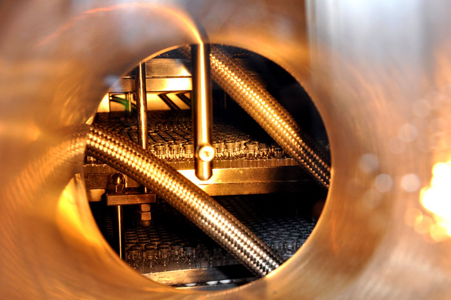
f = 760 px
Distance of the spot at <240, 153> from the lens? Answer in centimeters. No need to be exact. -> 111 cm
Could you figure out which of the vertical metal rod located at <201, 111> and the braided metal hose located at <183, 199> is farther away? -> The braided metal hose
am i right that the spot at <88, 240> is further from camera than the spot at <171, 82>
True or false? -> False
